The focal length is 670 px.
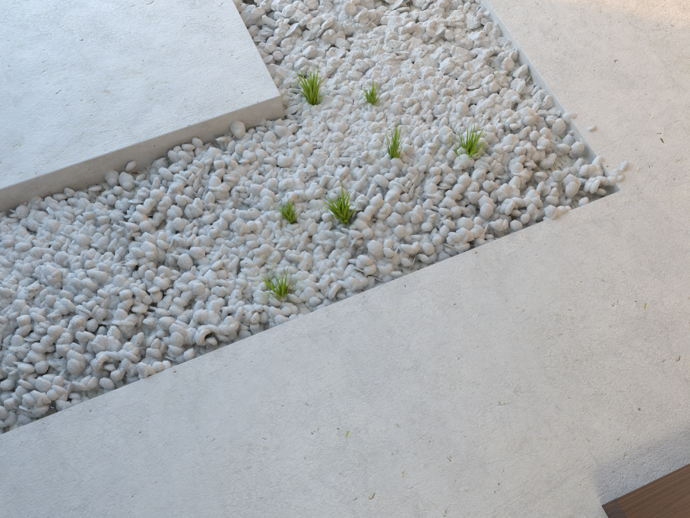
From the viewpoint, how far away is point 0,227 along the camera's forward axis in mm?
2031

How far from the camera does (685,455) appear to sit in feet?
5.45

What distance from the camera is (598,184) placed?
2049 millimetres

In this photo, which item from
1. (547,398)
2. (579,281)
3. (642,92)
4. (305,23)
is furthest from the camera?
(305,23)

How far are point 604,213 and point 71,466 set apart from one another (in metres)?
1.65

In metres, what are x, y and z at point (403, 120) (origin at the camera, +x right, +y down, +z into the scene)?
(0.19, -0.44, 2.22)

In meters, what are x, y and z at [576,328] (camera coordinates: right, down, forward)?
(0.64, 0.19, 1.84)

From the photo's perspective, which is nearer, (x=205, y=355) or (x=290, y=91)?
(x=205, y=355)

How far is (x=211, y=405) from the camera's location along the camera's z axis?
5.72ft

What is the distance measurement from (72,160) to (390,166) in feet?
3.13

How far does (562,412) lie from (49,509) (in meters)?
1.33

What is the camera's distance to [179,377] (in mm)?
1784

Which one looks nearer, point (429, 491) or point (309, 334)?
point (429, 491)

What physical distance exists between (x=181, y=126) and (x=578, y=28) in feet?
4.54

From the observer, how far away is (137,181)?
213 cm

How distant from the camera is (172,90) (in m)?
2.19

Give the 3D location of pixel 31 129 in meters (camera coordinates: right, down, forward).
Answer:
(-0.96, -0.39, 2.12)

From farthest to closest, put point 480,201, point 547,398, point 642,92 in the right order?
point 642,92, point 480,201, point 547,398

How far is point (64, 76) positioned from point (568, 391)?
1.81 metres

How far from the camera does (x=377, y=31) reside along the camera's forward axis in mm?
2408

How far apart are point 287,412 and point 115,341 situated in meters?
0.52

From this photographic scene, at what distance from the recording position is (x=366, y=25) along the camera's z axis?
242 centimetres

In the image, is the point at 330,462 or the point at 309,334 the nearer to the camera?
the point at 330,462
